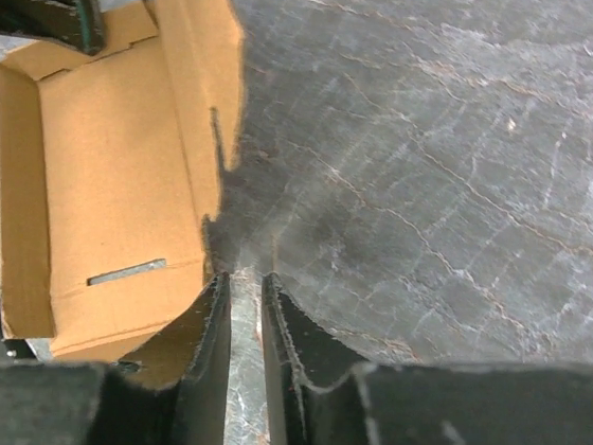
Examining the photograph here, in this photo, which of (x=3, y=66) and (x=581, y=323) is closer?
(x=581, y=323)

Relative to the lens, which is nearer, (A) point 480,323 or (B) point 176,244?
(A) point 480,323

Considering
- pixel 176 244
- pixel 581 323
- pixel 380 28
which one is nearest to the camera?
pixel 581 323

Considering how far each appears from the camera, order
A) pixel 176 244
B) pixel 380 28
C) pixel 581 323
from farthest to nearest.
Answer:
pixel 380 28
pixel 176 244
pixel 581 323

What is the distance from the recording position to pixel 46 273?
206mm

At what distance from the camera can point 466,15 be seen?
0.742ft

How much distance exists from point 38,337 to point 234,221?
0.329 feet

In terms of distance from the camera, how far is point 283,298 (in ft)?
0.38

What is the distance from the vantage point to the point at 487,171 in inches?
7.96

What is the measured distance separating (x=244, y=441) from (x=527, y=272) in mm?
130

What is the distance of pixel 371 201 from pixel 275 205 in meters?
0.04

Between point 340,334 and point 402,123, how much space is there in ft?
0.32

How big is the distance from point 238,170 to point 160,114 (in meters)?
0.05

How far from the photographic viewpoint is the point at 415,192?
0.20 meters

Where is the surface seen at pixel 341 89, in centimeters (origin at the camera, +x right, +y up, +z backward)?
(2.1, 6.3, -22.2)

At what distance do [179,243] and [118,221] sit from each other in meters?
0.03

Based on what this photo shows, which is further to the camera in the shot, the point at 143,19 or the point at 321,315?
the point at 143,19

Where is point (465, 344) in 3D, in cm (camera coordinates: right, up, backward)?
(6.4, -4.7, -18.2)

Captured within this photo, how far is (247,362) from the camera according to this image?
7.40 inches

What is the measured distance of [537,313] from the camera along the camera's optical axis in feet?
0.60

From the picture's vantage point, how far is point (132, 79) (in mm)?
237

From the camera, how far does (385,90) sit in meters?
0.22

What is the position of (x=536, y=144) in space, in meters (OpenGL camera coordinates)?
(0.100, 0.033, -0.203)
